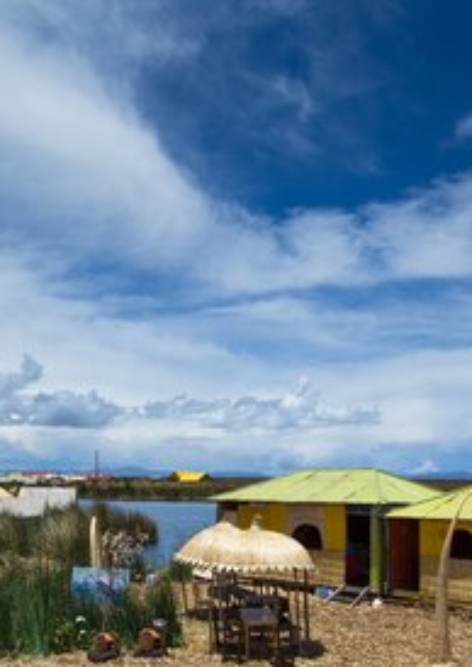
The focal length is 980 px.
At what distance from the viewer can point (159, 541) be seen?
40.8 m

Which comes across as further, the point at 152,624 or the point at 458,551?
the point at 458,551

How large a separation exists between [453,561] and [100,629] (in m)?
7.37

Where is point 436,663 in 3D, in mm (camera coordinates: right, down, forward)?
(2895, 4800, 14008)

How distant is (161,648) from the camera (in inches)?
556

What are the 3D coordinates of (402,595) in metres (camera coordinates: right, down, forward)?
(3.43, 5.45, 20.06)

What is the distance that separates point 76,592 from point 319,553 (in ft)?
23.2

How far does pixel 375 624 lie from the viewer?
17568 mm

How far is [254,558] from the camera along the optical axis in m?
13.7

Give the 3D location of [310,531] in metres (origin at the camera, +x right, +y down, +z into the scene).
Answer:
(1.65, 4.49, 21.78)

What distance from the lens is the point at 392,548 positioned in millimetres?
20462

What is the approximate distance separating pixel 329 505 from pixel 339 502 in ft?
1.21

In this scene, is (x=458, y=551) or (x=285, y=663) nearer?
(x=285, y=663)

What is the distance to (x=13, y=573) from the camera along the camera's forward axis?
1754 centimetres

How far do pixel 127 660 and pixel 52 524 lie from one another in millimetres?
15892

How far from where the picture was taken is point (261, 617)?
1400 centimetres

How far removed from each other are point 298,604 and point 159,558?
13163mm

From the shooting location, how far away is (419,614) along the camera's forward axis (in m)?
18.7

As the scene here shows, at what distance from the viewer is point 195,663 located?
45.2 ft

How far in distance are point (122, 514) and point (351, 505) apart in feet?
60.5
